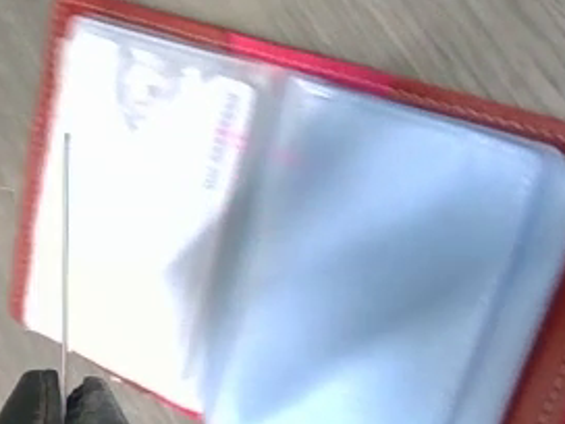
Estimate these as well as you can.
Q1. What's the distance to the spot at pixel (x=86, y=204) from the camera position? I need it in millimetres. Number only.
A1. 248

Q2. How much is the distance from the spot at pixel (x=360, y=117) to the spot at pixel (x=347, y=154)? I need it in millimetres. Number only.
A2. 9

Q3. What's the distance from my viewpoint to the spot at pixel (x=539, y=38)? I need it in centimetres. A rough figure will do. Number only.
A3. 20

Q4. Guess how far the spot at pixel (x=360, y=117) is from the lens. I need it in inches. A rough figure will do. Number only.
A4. 8

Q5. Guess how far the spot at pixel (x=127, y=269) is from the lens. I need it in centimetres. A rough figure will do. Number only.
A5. 24

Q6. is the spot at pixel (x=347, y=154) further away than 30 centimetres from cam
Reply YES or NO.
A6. NO

